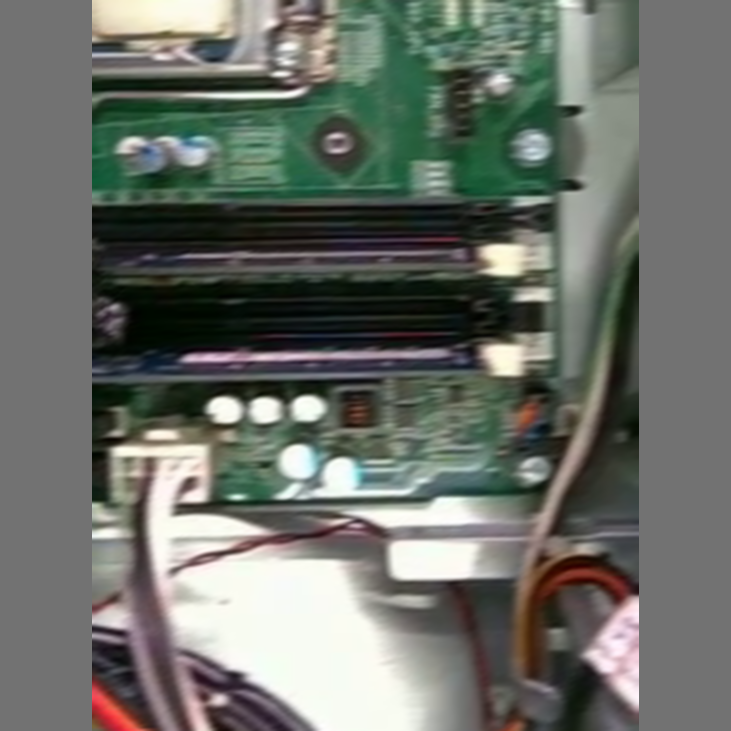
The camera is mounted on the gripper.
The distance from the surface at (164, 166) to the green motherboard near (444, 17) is 7.0 cm.
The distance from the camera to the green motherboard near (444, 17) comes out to 20.1 cm.
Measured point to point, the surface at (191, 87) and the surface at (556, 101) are 8.1 cm apart.
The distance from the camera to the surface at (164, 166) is 20.9 cm.
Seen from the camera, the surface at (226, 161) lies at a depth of 20.9 cm.
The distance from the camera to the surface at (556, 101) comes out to 20.4 cm.
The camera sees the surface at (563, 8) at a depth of 20.4 cm.
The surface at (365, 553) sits 23.8 cm from the camera.
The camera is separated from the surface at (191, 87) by 20.5 cm.
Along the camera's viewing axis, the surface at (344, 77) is 20.5 cm out.
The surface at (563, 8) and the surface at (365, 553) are 13.7 cm apart.
